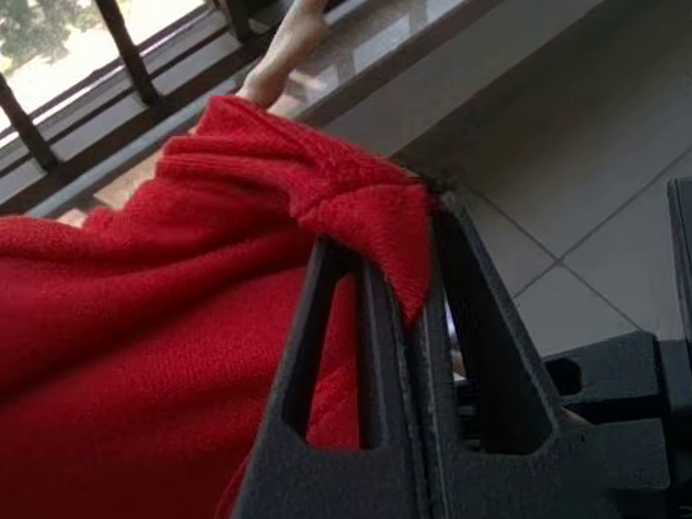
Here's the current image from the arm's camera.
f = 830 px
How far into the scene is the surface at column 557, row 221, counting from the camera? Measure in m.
Maybe 1.162 metres.
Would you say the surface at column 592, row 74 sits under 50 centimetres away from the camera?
No.
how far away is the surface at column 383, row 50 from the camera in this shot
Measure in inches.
It's roughly 39.4 inches from the lens.
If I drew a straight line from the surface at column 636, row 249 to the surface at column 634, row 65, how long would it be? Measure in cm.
33.1 centimetres or so.
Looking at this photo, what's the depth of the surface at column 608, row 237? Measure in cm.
114.1 centimetres from the camera.
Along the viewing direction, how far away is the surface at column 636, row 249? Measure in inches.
Looks like 44.4 inches.
